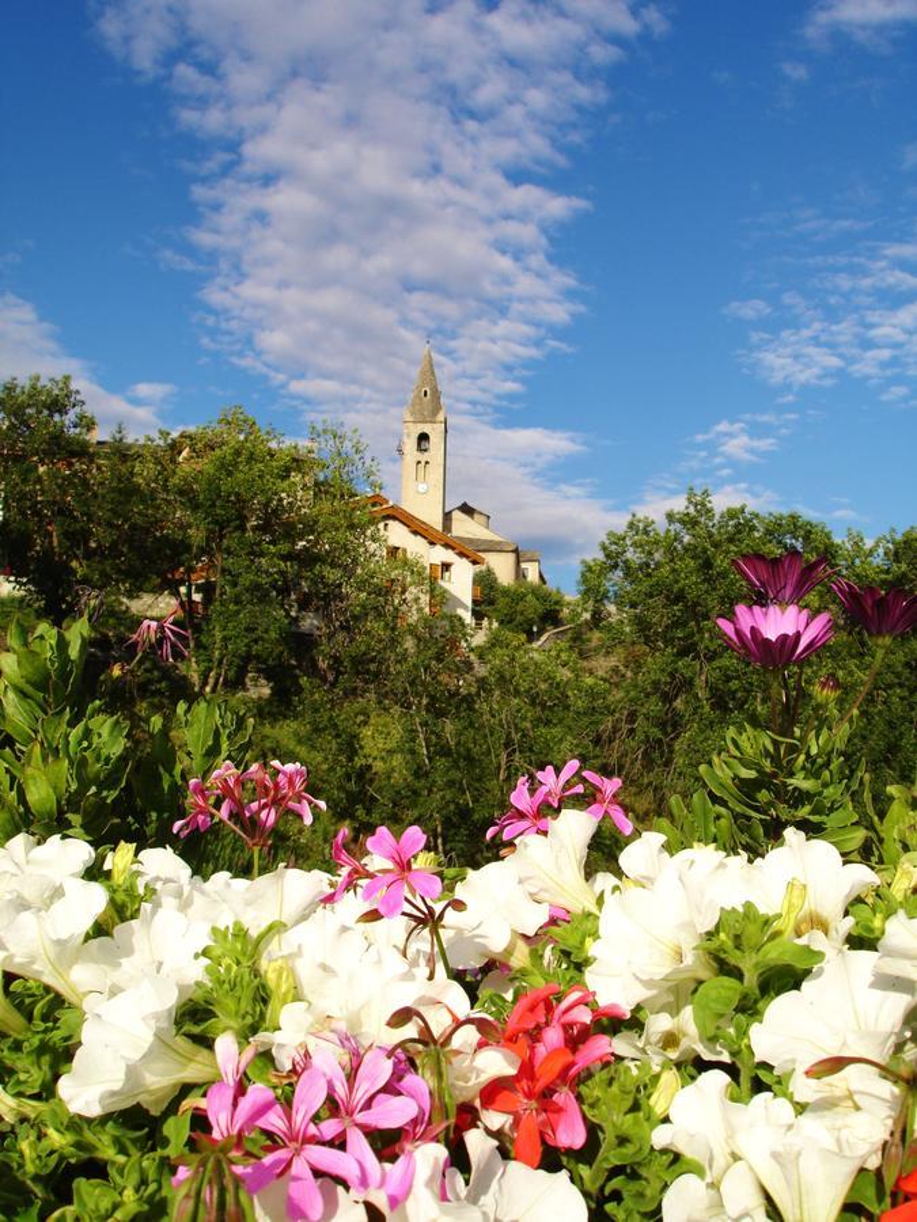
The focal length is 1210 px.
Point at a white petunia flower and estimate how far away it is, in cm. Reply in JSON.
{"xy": [133, 1054], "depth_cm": 49.7}
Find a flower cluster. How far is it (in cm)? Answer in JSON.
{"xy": [549, 1067], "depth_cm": 50.9}
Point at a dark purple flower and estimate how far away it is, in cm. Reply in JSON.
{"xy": [776, 633], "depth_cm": 76.5}
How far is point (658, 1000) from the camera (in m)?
0.553
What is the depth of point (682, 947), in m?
0.541
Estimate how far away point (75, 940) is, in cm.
56.0
